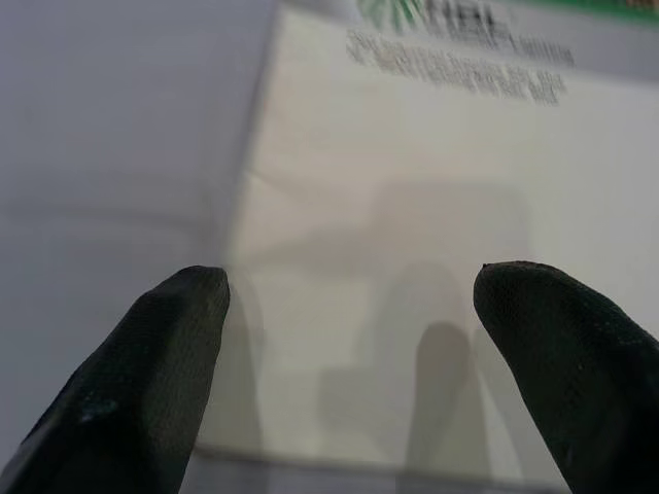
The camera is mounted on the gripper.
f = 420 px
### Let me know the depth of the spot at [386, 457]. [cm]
10 centimeters.

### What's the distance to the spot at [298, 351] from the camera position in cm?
11 centimeters.

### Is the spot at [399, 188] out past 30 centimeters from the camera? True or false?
False.

